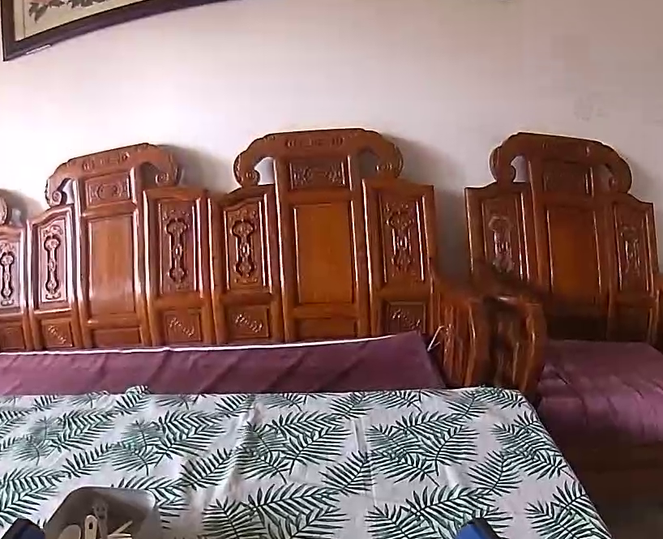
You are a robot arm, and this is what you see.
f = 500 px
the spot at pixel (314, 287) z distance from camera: 153.2 centimetres.
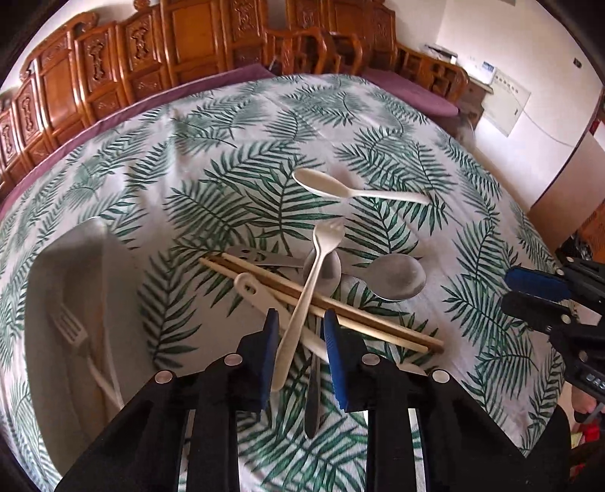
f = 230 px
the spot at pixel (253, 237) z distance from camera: 19.7 centimetres.
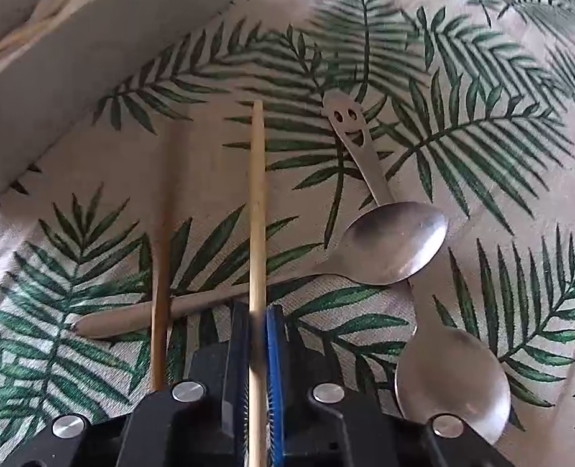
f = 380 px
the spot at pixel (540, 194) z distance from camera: 16.2 centimetres.
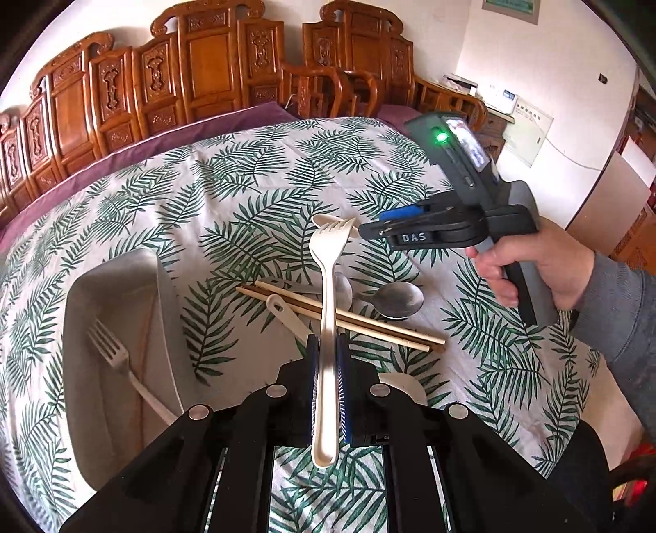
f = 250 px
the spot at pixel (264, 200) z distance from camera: 32.9 centimetres.
